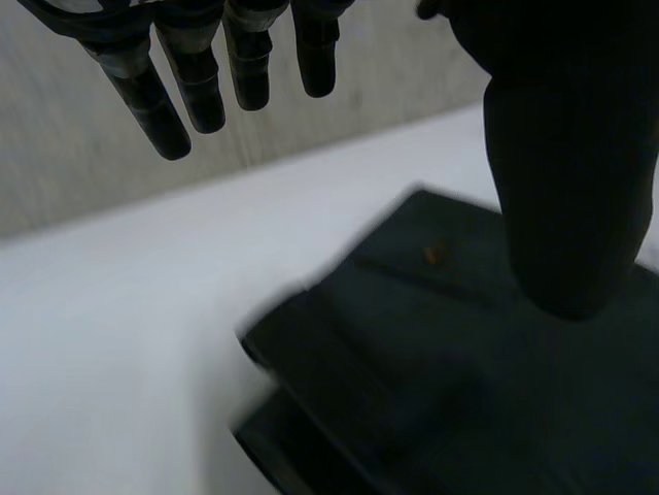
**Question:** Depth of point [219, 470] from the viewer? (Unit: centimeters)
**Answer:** 22.7 centimeters or so.

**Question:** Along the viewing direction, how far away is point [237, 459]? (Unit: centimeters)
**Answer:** 23.2 centimeters from the camera.

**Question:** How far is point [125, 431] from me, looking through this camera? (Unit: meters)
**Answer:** The depth is 0.260 meters.

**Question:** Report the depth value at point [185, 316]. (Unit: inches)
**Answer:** Around 14.0 inches.

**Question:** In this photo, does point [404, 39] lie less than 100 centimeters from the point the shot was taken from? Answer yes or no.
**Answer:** yes

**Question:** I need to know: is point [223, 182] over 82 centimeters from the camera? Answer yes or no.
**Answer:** no

